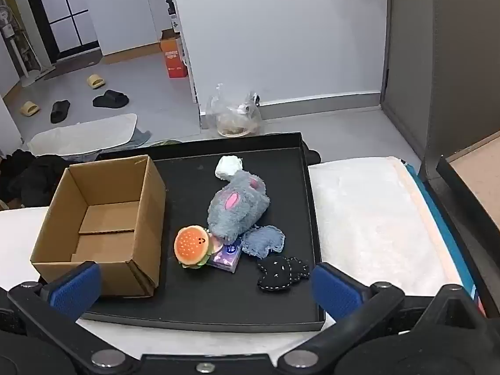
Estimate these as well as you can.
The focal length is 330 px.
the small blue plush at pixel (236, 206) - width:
6.7 centimeters
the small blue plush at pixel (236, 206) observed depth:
41.3 centimeters
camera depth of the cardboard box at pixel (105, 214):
52.3 centimeters
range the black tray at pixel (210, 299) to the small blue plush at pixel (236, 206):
12.3 centimeters
